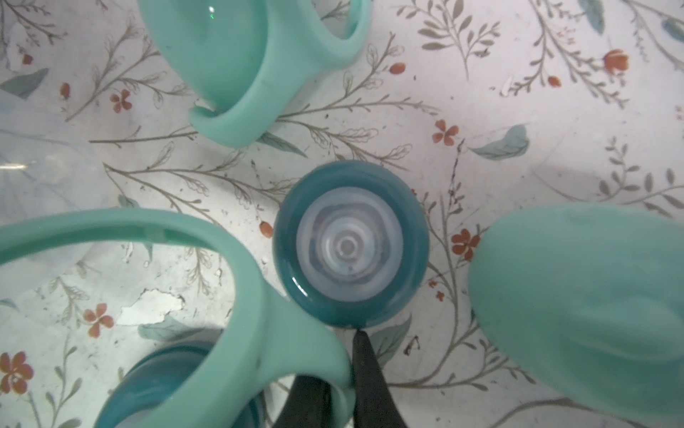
Compute the depth of the surface at (x=348, y=220) in camera coordinates. -> ~8.9 centimeters
farther from camera: the surface at (x=434, y=257) or the surface at (x=575, y=220)? -> the surface at (x=434, y=257)
Estimate the distance that separates the surface at (x=428, y=83) and the surface at (x=120, y=44). -> ~16.6 centimeters
What is the depth value of the surface at (x=592, y=139)? -> ~11.2 centimeters
So how far away from us is the surface at (x=175, y=325) in this picture? -> ~11.4 centimeters
At what distance from the camera does the surface at (x=120, y=44) appear? -> ~13.0 centimeters
